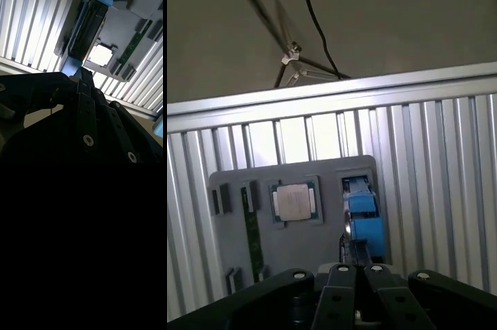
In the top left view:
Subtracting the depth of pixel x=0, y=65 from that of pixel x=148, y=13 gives -16.7 centimetres.
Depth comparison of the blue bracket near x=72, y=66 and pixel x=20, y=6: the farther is pixel x=20, y=6.
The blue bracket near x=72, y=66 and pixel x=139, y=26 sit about 20.7 centimetres from each other.
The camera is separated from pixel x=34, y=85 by 8.6 centimetres.
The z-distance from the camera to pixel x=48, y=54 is 32.1 centimetres.
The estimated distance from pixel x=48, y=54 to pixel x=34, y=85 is 25.0 centimetres.
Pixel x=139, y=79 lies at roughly 37.5 centimetres from the camera.
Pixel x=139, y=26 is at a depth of 29.0 centimetres.
